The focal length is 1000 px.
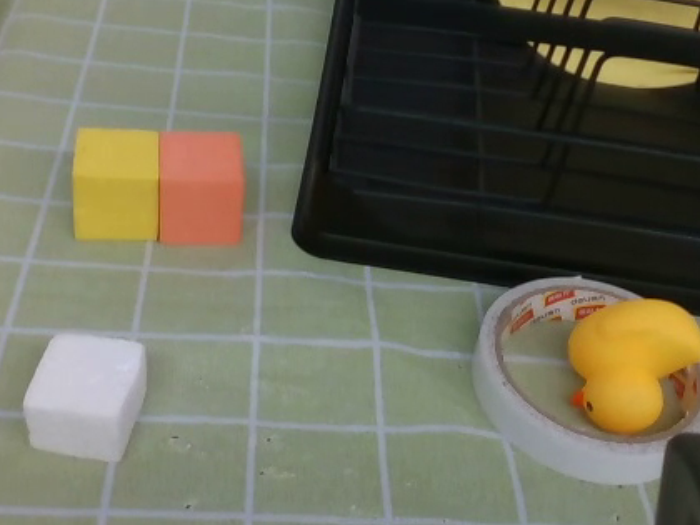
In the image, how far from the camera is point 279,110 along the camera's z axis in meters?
0.566

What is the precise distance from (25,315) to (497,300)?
0.201 meters

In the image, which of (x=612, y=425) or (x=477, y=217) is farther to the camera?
(x=477, y=217)

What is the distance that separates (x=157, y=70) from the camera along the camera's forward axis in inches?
23.01

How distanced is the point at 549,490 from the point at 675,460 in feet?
0.942

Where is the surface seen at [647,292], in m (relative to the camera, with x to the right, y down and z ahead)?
(0.136, 0.014, 0.463)

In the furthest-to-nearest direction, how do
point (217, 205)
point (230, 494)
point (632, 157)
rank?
point (632, 157), point (217, 205), point (230, 494)

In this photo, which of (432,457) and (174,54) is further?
(174,54)

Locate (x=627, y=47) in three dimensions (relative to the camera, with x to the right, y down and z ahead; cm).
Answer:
(10.6, -8.3, 38.7)

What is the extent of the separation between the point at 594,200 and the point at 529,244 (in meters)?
0.066

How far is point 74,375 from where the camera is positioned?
36.3 cm

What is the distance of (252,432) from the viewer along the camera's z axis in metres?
0.388

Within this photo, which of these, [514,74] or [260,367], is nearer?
[260,367]

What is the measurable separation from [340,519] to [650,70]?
1.187 feet

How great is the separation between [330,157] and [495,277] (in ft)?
0.311

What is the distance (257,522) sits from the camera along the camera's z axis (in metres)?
0.358

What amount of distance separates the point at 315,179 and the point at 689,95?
0.265m

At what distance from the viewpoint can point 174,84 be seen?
57.5cm

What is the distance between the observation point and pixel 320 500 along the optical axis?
0.368 m

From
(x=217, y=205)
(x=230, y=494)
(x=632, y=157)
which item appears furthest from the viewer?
(x=632, y=157)

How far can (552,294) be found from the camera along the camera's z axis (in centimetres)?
44.9

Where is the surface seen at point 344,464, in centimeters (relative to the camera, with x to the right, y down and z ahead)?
(-0.2, 7.6, 38.2)

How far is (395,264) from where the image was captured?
1.536 feet
